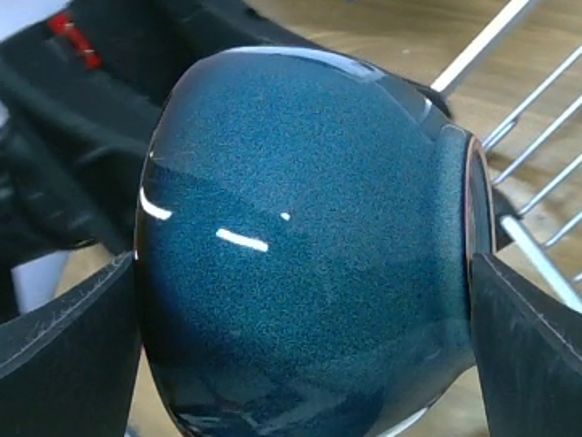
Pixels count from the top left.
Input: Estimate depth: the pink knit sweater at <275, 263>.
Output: not found
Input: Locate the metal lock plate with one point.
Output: can't see any metal lock plate
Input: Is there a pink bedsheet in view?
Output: no
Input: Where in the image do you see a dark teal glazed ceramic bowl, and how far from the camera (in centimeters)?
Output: <299, 263>, 12.9 centimetres
